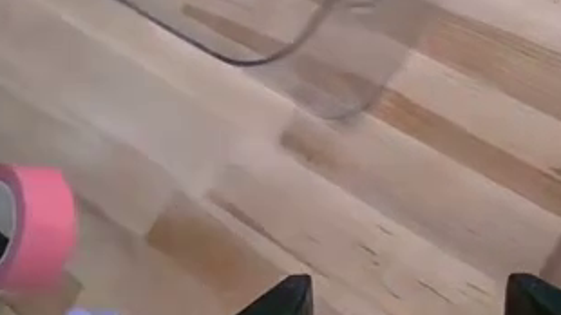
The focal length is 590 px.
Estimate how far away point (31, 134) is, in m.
0.403
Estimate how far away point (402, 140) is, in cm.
32.3
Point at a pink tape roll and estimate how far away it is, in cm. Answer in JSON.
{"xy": [19, 196], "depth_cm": 27.8}
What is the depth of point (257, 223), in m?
0.339
